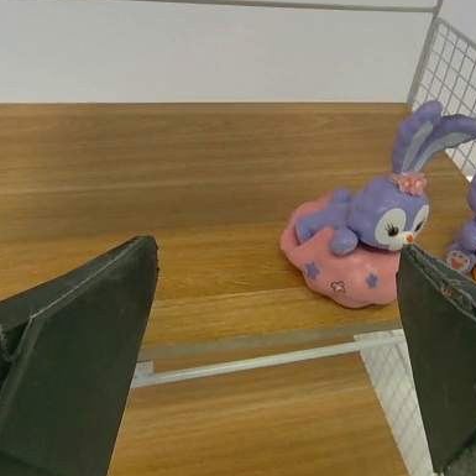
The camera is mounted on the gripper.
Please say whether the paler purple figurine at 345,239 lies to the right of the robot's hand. yes
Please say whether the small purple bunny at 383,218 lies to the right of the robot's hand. yes
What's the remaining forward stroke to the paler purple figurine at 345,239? 2.4 cm
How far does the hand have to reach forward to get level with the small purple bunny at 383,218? 2.8 cm
